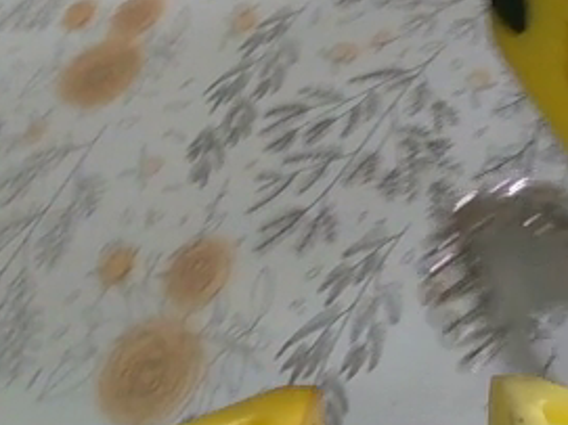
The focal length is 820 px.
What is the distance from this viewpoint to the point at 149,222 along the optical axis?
0.36 meters

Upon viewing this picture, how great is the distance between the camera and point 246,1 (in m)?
0.42

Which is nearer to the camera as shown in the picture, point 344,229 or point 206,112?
point 344,229

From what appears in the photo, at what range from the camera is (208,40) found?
0.41m

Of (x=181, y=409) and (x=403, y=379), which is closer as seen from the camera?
(x=403, y=379)

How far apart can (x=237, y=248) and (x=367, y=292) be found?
60mm

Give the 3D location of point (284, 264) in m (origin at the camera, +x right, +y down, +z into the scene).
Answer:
(0.001, 0.019, 0.320)

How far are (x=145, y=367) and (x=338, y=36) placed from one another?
0.17 meters

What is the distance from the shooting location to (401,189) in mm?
320

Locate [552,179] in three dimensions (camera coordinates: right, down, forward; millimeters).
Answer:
(101, -12, 298)

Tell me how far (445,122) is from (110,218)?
0.15 m

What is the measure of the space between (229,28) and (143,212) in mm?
108

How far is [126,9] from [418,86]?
0.18 metres

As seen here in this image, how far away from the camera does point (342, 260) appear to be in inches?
12.28

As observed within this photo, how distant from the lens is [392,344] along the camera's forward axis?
0.29 meters

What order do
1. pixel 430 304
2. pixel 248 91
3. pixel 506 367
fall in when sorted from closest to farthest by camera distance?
pixel 506 367
pixel 430 304
pixel 248 91

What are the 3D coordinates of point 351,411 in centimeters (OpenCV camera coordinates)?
(2.3, 6.6, 27.9)

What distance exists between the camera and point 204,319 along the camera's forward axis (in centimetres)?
32.0

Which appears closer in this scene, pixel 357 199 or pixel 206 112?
pixel 357 199

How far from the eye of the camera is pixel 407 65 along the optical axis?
35.5 centimetres

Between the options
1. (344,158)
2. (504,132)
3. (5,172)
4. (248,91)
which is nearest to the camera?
(504,132)

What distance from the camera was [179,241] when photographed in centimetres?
34.5

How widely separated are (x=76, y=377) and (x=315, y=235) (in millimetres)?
104
